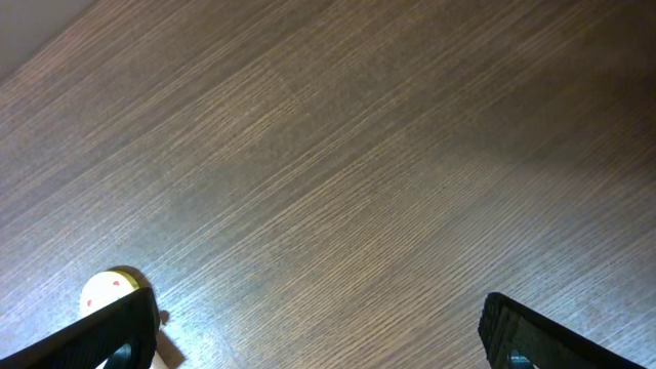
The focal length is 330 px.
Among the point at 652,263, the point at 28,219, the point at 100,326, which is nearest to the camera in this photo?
the point at 100,326

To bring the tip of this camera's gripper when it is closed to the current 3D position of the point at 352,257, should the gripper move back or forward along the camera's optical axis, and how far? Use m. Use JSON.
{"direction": "forward", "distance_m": 0.172}

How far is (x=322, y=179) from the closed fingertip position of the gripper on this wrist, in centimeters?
18.1

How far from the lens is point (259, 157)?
277mm

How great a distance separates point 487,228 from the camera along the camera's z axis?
0.260 meters

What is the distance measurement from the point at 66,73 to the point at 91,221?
0.444 ft

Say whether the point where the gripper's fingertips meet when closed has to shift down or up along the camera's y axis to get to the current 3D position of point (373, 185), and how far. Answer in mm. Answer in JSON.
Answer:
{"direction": "up", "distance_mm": 34}

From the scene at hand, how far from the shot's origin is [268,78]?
0.280 m

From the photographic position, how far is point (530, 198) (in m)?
0.259

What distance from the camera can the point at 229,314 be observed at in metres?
0.271

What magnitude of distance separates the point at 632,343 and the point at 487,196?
0.492 feet

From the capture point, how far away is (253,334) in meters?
0.269

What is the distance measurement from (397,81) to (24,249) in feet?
1.154

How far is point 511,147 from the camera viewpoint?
0.262 meters

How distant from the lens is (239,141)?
279 mm

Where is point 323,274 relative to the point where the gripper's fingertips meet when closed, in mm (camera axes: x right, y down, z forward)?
(-1, 38, 173)

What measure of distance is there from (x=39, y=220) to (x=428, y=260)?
0.334 metres

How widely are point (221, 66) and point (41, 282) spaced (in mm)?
243

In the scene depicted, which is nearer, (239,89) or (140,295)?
(140,295)

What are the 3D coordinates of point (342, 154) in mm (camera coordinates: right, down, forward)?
(15, -24, 272)

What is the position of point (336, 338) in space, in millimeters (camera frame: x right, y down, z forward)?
(9, 124, 264)

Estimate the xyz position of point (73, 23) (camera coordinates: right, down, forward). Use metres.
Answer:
(-0.226, -0.144, 0.296)

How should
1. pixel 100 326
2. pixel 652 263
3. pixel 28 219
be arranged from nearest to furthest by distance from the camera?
pixel 100 326
pixel 652 263
pixel 28 219

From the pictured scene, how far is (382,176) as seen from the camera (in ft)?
0.881

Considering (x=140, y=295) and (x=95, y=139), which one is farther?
(x=95, y=139)

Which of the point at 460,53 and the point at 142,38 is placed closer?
the point at 460,53

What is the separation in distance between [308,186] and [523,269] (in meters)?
0.180
